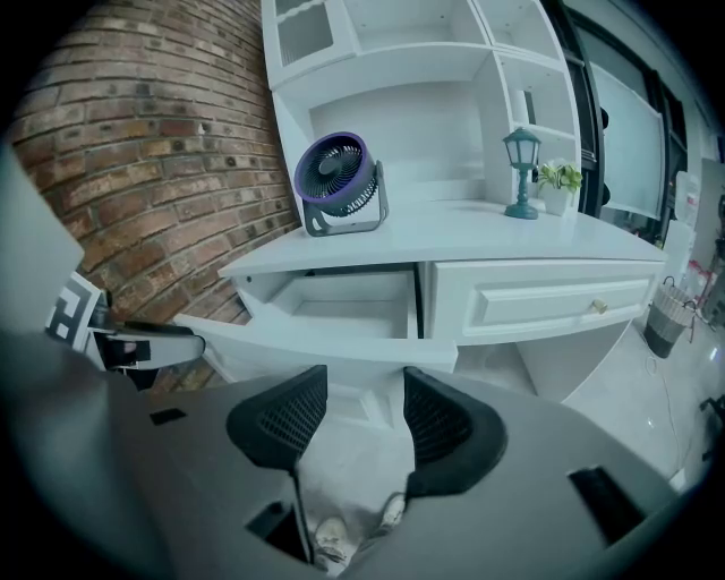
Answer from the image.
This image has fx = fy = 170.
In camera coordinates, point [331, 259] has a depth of 22 centimeters.
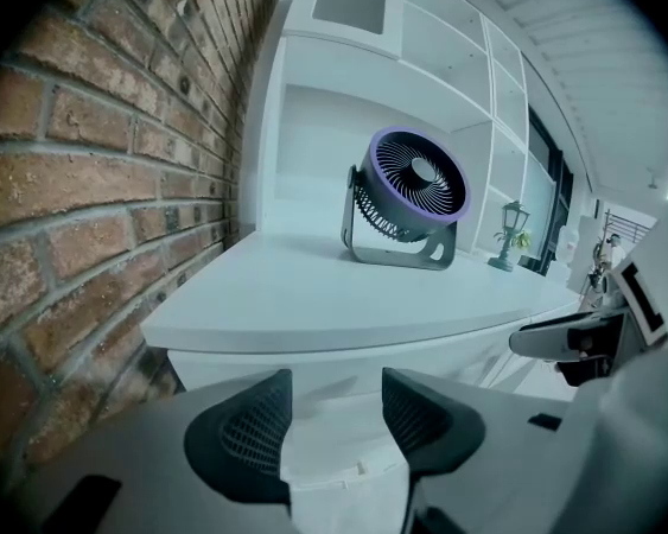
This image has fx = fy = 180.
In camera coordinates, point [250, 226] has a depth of 68 centimeters.
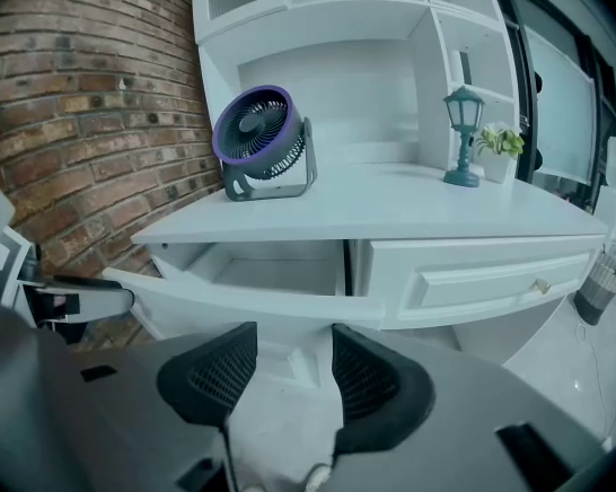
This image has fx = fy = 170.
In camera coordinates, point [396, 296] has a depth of 19 centimeters.
